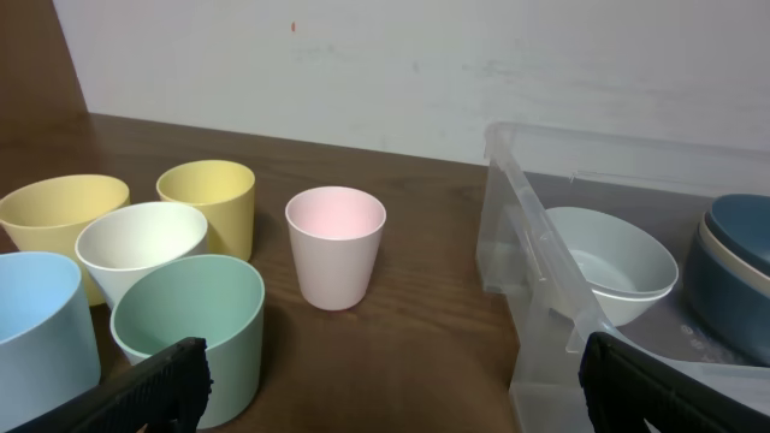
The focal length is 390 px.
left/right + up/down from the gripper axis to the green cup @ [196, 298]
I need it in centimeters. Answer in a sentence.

To line the gripper up with the green cup @ [196, 298] in its own frame, it should move 12.4 cm left and 8.7 cm down.

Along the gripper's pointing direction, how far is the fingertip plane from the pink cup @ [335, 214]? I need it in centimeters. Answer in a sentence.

Ignoring sideways offset, the pink cup @ [335, 214] is ahead of the fingertips along the tool axis by 23.7 cm.

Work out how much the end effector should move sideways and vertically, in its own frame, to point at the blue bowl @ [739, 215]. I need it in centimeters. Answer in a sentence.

The alignment correction needed for the blue bowl @ [739, 215] in the gripper's frame is 30.2 cm right and 7.3 cm down.

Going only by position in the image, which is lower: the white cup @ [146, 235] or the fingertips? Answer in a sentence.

The fingertips are lower in the image.

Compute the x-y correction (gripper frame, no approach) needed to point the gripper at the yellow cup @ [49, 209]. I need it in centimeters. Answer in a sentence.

To line the gripper up with the yellow cup @ [49, 209] in its own frame, it should move 26.4 cm left and 5.6 cm down.

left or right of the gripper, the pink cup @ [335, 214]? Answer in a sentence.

Compared with the jaws, the pink cup @ [335, 214] is off to the left.

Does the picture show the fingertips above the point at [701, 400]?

Yes.

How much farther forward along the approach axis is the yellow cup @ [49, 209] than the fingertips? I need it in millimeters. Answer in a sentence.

In the pointing direction, the distance still to close between the jaws and the yellow cup @ [49, 209] is 203 mm.

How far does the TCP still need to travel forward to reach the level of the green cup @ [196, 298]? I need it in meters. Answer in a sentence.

Only counting the approach direction, the green cup @ [196, 298] is forward of the fingertip plane by 0.133 m.

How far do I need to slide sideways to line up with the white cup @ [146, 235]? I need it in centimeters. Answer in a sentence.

The lateral move that lines the hand up with the white cup @ [146, 235] is 18.1 cm left.

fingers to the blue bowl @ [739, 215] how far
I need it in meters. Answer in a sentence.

The blue bowl @ [739, 215] is located 0.386 m from the end effector's fingertips.

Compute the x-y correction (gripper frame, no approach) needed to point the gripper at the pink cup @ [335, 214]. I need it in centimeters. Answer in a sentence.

The alignment correction needed for the pink cup @ [335, 214] in the gripper frame is 4.6 cm left and 7.6 cm down.

